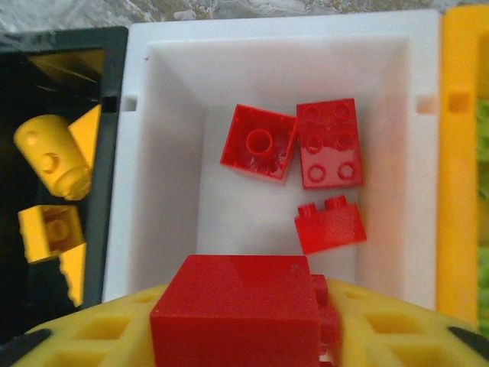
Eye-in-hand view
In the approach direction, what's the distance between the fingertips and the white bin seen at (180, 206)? 7.3 cm
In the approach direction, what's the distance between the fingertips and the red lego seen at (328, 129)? 9.0 cm
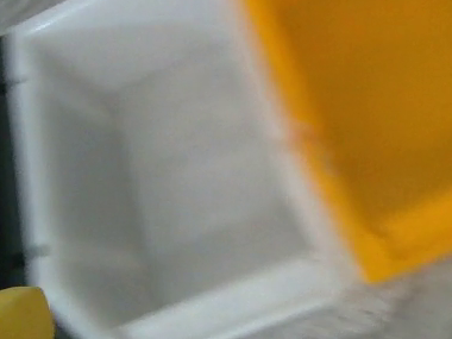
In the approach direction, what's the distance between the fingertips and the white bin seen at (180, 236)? 14.3 cm
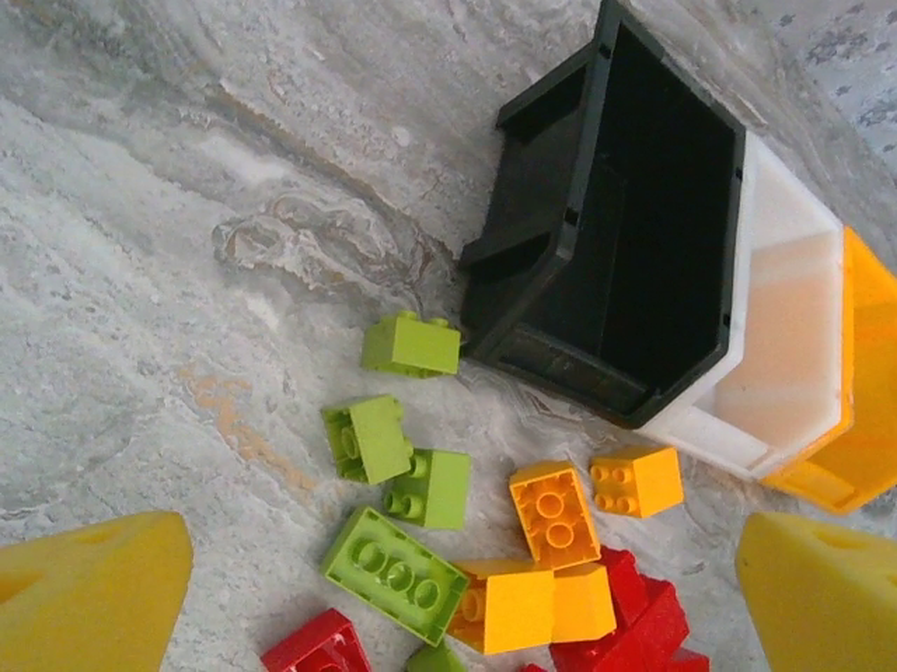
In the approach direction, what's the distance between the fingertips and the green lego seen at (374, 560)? 9.9 cm
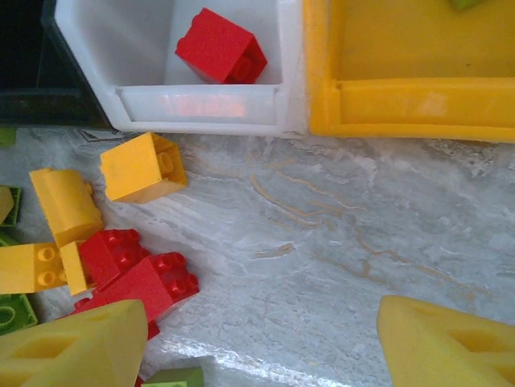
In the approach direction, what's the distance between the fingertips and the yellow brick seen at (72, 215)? 10.9 cm
